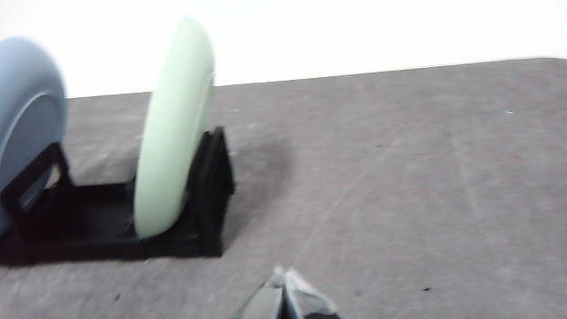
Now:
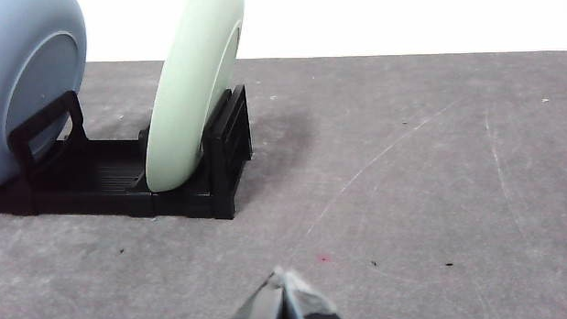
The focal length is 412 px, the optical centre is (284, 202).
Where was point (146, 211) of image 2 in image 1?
[137, 255]
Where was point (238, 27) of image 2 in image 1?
[212, 79]
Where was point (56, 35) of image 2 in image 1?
[37, 97]
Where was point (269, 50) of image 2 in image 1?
[245, 76]
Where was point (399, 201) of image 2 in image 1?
[378, 227]
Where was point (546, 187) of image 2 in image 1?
[512, 204]
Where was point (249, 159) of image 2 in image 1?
[233, 193]
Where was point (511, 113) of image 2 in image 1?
[478, 129]
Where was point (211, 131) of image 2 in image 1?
[194, 177]
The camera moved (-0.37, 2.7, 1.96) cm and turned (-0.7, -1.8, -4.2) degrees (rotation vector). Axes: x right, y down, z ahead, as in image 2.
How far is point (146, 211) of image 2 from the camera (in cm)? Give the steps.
Same point in image 1: (137, 255)
Lens distortion: small
Corrected for the turn = (137, 255) rotated by (0.7, 1.8, 4.2) degrees = (148, 239)
Disparity in y = 239 - 211 = 28 px
Pixels from centre = 239 - 202 = 37 px
Depth = (focal length * move down - pixels from centre * move ahead) / disparity = (412 * 2.7 - 37 * 1.96) / 28 = (1112.4 - 72.52) / 28 = 1039.88 / 28 = 37.1 cm
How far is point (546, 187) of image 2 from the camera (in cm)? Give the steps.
Same point in image 1: (512, 204)
Lens distortion: small
Corrected for the turn = (512, 204) rotated by (0.7, 1.8, 4.2) degrees = (529, 216)
Disparity in y = 216 - 187 = 29 px
Pixels from centre = 216 - 202 = 14 px
Depth = (focal length * move down - pixels from centre * move ahead) / disparity = (412 * 2.7 - 14 * 1.96) / 29 = (1112.4 - 27.44) / 29 = 1084.96 / 29 = 37.4 cm
